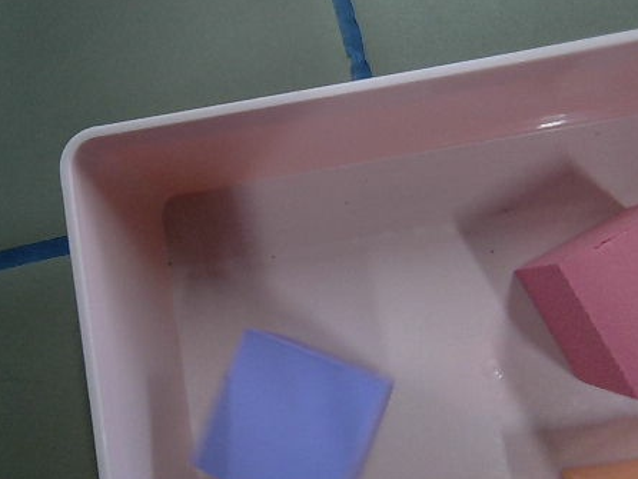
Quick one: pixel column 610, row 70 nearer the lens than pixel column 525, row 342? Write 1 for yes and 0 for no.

1

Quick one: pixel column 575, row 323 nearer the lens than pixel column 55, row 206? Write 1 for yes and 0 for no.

1

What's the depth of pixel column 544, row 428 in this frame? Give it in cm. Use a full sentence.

In camera coordinates, pixel column 544, row 428 has a depth of 32.7 cm.

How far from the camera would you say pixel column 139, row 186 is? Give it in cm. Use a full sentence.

From the viewpoint of this photo, pixel column 139, row 186 is 30.8 cm away.

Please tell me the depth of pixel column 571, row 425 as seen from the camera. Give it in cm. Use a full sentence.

The distance from the camera to pixel column 571, row 425 is 32.7 cm.

